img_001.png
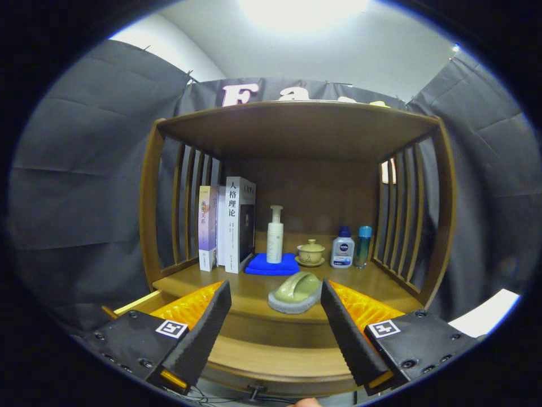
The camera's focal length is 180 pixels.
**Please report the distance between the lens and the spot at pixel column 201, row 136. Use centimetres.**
39.6 centimetres.

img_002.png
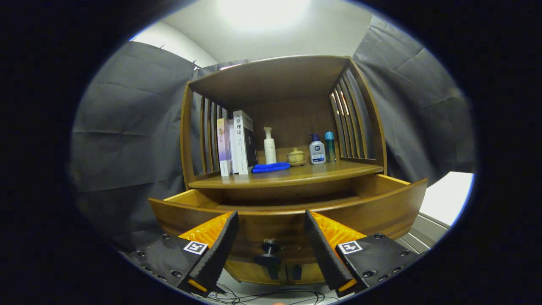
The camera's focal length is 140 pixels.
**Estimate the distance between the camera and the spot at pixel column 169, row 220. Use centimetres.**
17.7 centimetres.

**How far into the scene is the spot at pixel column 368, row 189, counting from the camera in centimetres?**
30.3 centimetres.

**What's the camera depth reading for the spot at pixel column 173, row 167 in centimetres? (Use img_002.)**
82.0 centimetres.

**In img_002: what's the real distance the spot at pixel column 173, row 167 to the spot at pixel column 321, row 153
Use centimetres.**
97.5 centimetres.

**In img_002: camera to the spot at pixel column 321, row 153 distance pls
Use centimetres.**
53.9 centimetres.

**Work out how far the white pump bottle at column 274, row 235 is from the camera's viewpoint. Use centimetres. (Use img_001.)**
49.2 centimetres.

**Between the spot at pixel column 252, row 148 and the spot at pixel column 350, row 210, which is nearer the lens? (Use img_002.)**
The spot at pixel column 350, row 210.

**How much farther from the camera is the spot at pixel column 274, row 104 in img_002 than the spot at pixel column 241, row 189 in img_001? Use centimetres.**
21.7 centimetres.

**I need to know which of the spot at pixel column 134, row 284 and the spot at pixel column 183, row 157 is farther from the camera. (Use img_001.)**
The spot at pixel column 134, row 284.

